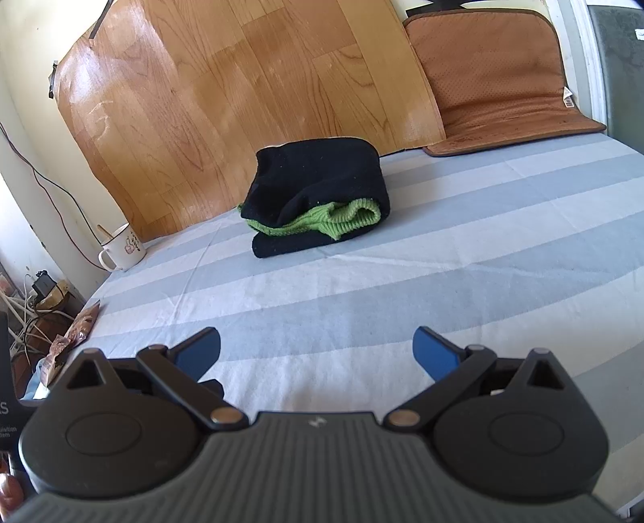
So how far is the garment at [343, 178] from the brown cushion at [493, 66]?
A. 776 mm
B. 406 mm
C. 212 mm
B. 406 mm
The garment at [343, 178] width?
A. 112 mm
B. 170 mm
B. 170 mm
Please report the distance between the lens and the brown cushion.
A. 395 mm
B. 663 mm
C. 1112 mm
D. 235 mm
A. 395 mm
